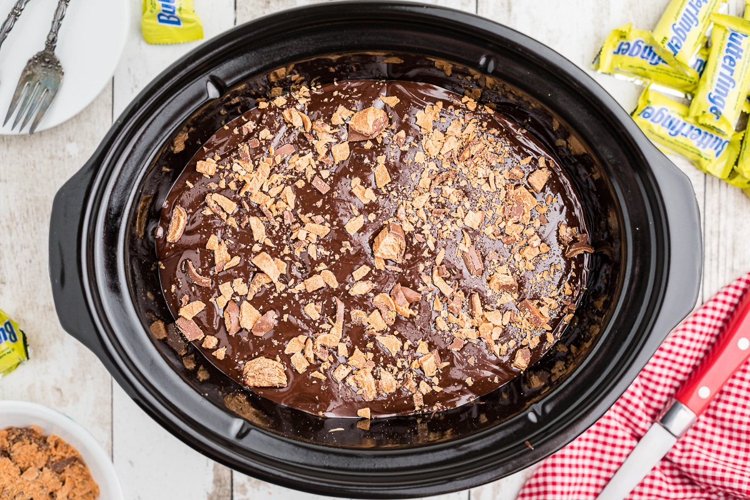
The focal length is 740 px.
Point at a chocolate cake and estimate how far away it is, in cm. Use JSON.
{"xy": [372, 249], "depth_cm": 46.2}
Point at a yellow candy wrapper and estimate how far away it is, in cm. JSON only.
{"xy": [645, 60], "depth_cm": 49.6}
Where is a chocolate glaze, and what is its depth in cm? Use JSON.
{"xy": [360, 255], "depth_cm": 46.2}
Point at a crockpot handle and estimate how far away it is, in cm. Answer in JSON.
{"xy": [72, 258], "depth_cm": 42.2}
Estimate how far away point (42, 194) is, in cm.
49.6
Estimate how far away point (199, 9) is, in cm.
48.7
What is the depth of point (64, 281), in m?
0.422
